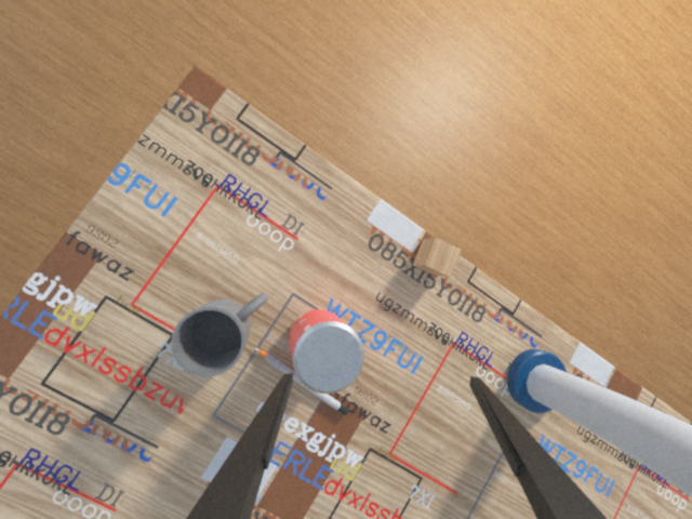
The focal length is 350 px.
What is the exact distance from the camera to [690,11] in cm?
175.0

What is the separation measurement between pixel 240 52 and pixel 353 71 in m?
0.433

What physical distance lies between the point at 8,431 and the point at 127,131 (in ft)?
3.686

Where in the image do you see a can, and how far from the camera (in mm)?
(325, 351), 353 mm

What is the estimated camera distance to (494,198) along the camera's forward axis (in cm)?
150.9

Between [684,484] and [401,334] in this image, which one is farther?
[401,334]

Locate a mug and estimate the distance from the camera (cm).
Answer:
(213, 336), 43.2 cm

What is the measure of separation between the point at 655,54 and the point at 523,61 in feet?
2.439

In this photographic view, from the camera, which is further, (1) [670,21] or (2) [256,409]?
(1) [670,21]

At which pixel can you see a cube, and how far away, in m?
(437, 257), 0.455 m

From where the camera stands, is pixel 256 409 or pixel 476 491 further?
pixel 476 491

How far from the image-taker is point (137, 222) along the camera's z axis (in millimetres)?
421

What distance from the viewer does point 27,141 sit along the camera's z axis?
1164 millimetres

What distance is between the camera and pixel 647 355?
1.655 m

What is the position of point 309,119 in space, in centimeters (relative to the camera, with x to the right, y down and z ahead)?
(-14.1, -54.4, 135.5)

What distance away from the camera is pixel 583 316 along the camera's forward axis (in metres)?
1.588

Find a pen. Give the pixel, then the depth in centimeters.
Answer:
[287,369], 44.4 centimeters

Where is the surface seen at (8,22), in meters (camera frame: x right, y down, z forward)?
(-1.123, -0.789, 1.159)

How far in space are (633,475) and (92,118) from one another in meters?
1.700

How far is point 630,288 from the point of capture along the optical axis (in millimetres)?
1644

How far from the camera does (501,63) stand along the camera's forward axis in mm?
1528
